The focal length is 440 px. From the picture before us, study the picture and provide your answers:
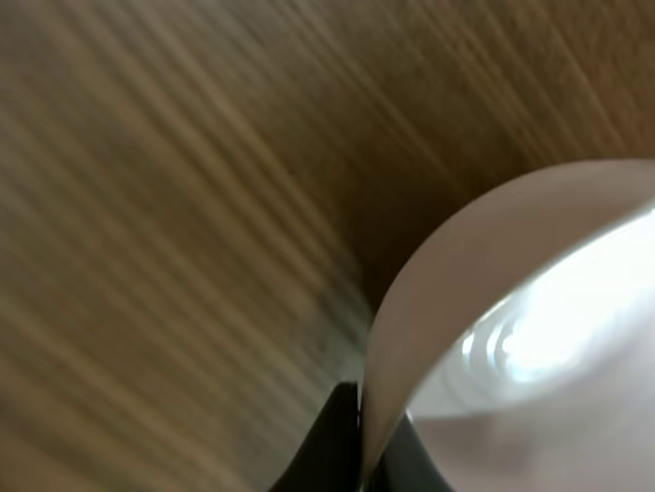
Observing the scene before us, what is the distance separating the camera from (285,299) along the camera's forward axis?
0.12 m

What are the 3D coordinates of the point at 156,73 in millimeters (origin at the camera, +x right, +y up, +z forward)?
(-37, 38, 100)

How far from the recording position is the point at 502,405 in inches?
4.95

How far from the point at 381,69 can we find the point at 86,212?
7.9 centimetres

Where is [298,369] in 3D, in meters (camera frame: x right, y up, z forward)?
(-0.009, -0.037, 0.136)

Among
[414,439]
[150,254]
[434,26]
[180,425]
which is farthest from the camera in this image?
[180,425]

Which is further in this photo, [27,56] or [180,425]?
[180,425]

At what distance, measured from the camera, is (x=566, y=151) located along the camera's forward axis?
0.344 feet

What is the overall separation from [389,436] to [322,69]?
7.6 centimetres

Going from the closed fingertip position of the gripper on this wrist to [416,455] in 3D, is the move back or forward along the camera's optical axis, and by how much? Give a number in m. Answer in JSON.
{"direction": "back", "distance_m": 0.033}

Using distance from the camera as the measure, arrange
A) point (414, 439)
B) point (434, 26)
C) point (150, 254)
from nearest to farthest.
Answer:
point (414, 439) < point (434, 26) < point (150, 254)

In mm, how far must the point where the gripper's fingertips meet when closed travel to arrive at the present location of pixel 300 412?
55

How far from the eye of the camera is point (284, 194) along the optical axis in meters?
0.11

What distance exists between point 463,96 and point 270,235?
58mm

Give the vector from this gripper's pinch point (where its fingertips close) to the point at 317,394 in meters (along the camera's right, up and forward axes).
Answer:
(-0.011, -0.013, 0.045)

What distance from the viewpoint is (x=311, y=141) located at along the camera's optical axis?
105 millimetres

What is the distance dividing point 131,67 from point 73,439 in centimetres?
11.9

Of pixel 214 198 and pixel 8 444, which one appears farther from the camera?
pixel 8 444

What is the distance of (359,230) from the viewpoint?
0.378 ft

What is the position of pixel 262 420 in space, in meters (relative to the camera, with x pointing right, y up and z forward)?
(-0.021, -0.056, 0.145)

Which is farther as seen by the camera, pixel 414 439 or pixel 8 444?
pixel 8 444

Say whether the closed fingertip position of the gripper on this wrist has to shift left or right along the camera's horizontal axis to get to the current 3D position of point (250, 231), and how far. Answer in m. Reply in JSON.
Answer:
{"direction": "left", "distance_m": 0.027}

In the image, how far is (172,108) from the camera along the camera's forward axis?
103 mm

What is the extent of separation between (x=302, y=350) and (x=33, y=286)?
74mm

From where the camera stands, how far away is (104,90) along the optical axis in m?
0.10

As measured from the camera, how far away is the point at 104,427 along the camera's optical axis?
5.76 inches

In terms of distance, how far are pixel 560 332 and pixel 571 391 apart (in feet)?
0.06
